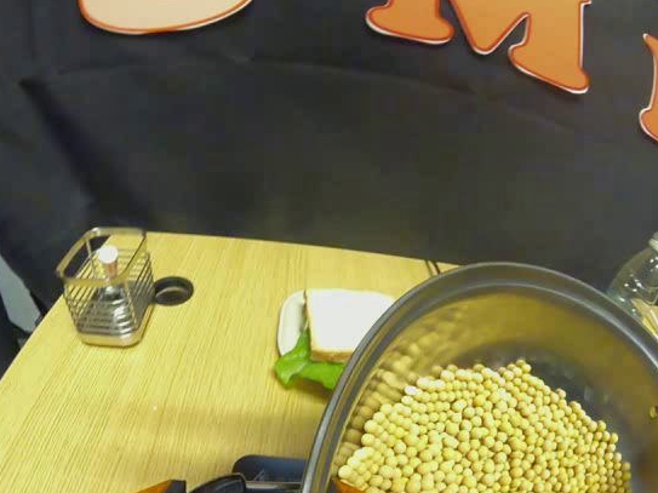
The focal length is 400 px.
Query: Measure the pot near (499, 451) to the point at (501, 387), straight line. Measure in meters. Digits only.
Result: 0.046
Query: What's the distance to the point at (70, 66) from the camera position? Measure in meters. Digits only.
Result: 0.431
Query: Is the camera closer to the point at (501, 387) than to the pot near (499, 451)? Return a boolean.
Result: False
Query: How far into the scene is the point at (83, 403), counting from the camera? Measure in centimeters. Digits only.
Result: 32.9
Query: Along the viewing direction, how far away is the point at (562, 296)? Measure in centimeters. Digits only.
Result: 20.6
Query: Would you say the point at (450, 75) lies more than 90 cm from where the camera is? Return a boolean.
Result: False
